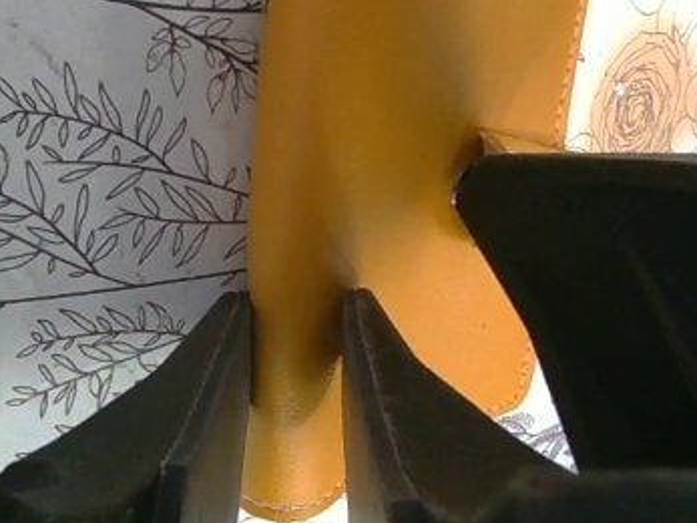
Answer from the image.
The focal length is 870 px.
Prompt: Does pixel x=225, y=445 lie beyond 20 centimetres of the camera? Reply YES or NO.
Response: NO

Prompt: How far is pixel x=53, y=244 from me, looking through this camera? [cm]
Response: 12.5 centimetres

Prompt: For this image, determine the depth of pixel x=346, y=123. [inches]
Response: 5.1 inches

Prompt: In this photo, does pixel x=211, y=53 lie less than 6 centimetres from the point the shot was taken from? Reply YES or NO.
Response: NO

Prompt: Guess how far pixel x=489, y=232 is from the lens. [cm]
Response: 14.5 centimetres

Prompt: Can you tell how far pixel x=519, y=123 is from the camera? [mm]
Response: 156 millimetres

